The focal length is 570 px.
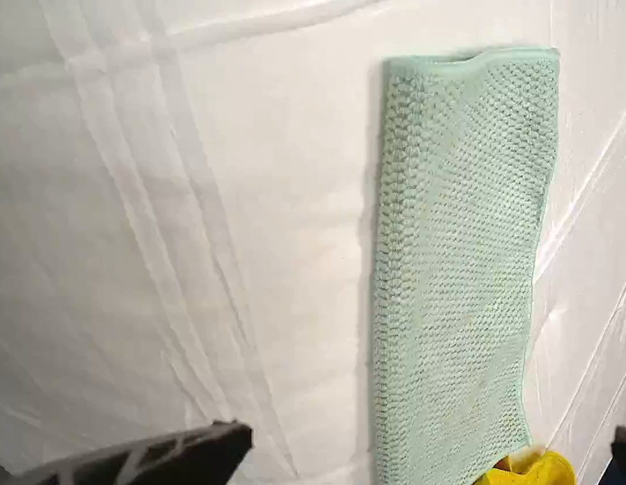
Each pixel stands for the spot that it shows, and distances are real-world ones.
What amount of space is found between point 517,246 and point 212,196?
185 millimetres

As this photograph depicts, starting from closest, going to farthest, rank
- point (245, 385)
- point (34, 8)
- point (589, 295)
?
point (34, 8) < point (245, 385) < point (589, 295)

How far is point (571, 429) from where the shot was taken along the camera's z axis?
1.908 ft

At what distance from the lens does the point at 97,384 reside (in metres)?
0.261

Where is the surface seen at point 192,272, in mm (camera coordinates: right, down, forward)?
(-43, 10, 207)

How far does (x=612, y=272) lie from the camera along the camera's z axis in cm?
57.6

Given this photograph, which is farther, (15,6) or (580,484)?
(580,484)

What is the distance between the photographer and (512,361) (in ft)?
1.128

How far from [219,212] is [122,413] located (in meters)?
0.129

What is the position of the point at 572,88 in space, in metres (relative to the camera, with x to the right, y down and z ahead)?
(0.174, -0.109, 0.363)

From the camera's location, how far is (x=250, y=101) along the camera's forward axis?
0.186 meters

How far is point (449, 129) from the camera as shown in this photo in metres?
0.228

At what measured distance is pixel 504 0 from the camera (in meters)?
0.268

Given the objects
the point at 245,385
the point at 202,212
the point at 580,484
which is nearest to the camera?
the point at 202,212

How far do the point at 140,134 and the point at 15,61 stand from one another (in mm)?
41

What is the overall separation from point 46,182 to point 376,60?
122 millimetres

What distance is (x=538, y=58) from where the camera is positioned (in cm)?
26.4

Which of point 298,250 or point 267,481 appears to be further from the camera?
point 267,481

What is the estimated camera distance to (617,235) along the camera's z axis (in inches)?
21.98

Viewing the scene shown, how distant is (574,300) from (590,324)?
8.7 centimetres

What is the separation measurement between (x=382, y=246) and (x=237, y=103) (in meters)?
0.084

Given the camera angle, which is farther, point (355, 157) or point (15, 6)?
point (355, 157)

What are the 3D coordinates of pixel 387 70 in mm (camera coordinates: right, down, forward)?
(27, -66, 216)
